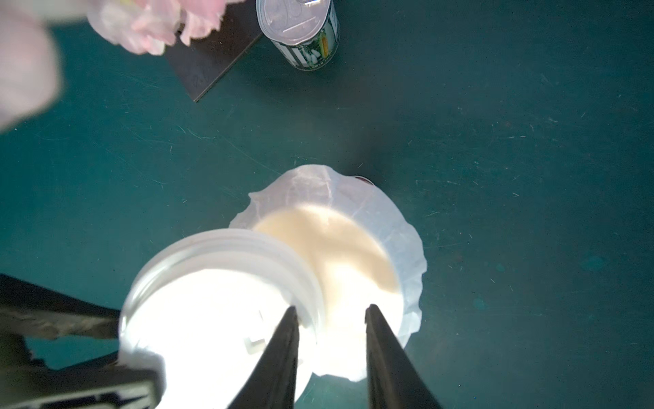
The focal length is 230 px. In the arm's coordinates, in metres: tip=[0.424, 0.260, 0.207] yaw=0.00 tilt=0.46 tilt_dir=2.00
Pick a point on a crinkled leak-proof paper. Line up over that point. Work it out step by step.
Crinkled leak-proof paper: pixel (310, 185)
Going straight down, the gripper lands at: (336, 300)
Offset right in the image ≈ -0.014 m
Offset up in the image ≈ 0.055 m
Image right, in the arm's axes = (cos(yaw), sin(yaw)) = (cos(0.00), sin(0.00)) = (1.000, 0.000)
Image up, in the arm's axes = (-sin(yaw), cos(yaw)) = (0.000, 1.000)
Move = offset right * image right + offset up * image up = -0.014 * (1.000, 0.000) + 0.055 * (0.000, 1.000) = (-0.014, 0.055) m
Target = tip + move = (0.424, 0.260) + (-0.014, 0.055) = (0.410, 0.315) m
Distance to move = sqrt((-0.014)^2 + 0.055^2) = 0.057 m
Lined up already (within 0.02 m)? 0.057 >= 0.02, so no
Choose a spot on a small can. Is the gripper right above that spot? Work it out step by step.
Small can: pixel (298, 24)
Going straight down, the gripper lands at: (336, 300)
Offset right in the image ≈ -0.058 m
Offset up in the image ≈ 0.200 m
Image right, in the arm's axes = (cos(yaw), sin(yaw)) = (cos(0.00), sin(0.00)) = (1.000, 0.000)
Image up, in the arm's axes = (-sin(yaw), cos(yaw)) = (0.000, 1.000)
Move = offset right * image right + offset up * image up = -0.058 * (1.000, 0.000) + 0.200 * (0.000, 1.000) = (-0.058, 0.200) m
Target = tip + move = (0.424, 0.260) + (-0.058, 0.200) = (0.366, 0.460) m
Distance to move = sqrt((-0.058)^2 + 0.200^2) = 0.208 m
Lined up (within 0.02 m)? 0.208 >= 0.02, so no
